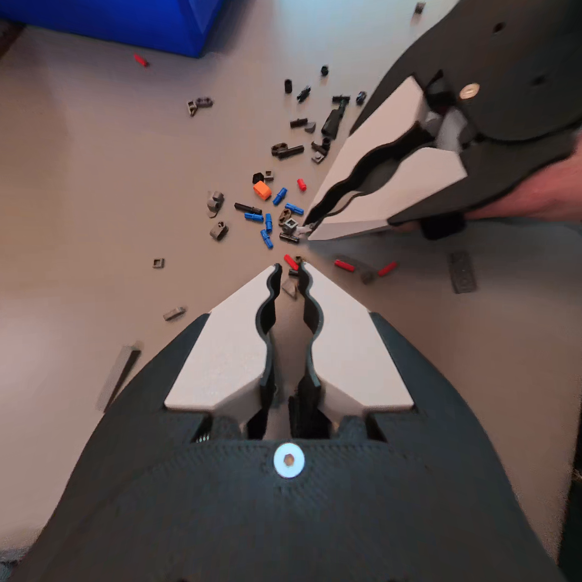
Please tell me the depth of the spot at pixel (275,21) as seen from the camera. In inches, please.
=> 9.9 in
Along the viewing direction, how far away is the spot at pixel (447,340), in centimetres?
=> 17.9 cm
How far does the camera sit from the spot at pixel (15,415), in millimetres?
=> 177 mm
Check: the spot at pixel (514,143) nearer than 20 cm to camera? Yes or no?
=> yes
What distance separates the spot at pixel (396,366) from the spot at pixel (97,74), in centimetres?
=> 36.9 cm
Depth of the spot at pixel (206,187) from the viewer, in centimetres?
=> 21.3 cm
